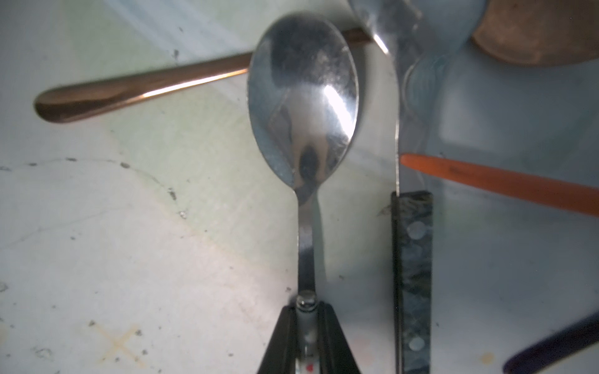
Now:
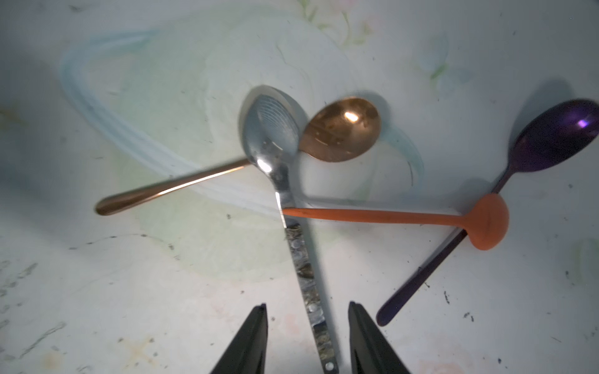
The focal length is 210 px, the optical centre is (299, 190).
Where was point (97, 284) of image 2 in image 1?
[51, 235]
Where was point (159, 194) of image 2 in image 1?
[153, 93]
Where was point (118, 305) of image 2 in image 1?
[86, 274]
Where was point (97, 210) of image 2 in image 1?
[41, 110]
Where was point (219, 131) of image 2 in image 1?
out of view
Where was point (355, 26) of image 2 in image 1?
out of view
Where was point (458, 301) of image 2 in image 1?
out of view
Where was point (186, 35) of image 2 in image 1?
out of view
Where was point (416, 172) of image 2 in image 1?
out of view
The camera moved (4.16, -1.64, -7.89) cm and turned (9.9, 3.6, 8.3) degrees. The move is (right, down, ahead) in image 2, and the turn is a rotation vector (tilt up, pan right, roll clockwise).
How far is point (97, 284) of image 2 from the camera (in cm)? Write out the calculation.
Match in image 1: (51, 235)
Lens distortion: small
Corrected for the turn = (51, 235) rotated by (-9.9, -3.6, -8.3) degrees = (10, 324)
Shift in x = 10 − 97 = -87 px
Pixels from centre = 10 − 299 = -289 px
Depth = (focal length × move right − pixels from centre × move ahead) / shift = (210 × 4.16 − (-289) × (-7.89)) / (-87) = (873.6 − 2280.21) / (-87) = -1406.61 / (-87) = 16.2 cm
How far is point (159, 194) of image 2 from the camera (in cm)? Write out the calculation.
Match in image 1: (153, 93)
Lens distortion: small, but non-square pixels can throw off triangulation
Depth by eye ≈ 16.1 cm
